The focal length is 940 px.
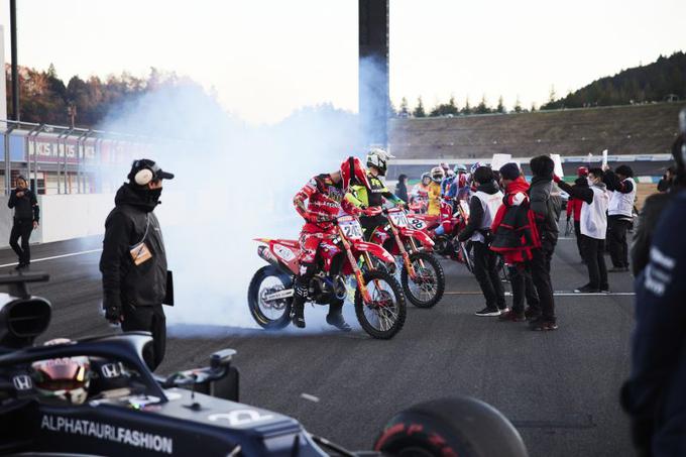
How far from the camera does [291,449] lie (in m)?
3.57

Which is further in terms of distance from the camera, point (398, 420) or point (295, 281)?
point (295, 281)

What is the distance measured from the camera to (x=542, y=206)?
10.8m

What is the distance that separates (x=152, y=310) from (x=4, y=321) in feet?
7.09

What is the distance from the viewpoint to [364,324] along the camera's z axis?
9.91 metres

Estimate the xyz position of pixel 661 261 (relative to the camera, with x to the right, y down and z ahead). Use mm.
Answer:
(822, 86, 2434)

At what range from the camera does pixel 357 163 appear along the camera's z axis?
10.6m

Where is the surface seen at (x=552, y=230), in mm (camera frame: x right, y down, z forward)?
(2424, 23, 10906)

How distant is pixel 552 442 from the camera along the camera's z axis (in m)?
5.95

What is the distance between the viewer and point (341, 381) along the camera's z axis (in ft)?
25.7

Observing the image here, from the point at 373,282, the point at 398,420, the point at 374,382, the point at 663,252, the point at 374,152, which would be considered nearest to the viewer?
the point at 663,252

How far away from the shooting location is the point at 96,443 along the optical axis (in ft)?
12.4

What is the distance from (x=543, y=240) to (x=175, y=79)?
2735cm

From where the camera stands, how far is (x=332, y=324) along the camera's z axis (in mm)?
10578

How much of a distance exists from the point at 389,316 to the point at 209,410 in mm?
6086

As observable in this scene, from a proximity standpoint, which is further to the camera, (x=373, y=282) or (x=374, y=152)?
(x=374, y=152)

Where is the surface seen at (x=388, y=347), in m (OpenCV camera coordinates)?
(0.46, 1.20, 9.46)

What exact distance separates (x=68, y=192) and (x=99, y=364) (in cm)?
2735

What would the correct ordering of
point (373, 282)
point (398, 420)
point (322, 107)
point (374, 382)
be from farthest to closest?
point (322, 107) → point (373, 282) → point (374, 382) → point (398, 420)

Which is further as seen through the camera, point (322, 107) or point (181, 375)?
point (322, 107)

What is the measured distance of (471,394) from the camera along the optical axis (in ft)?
23.9

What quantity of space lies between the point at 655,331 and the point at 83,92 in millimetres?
76609

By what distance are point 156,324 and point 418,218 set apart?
9789mm
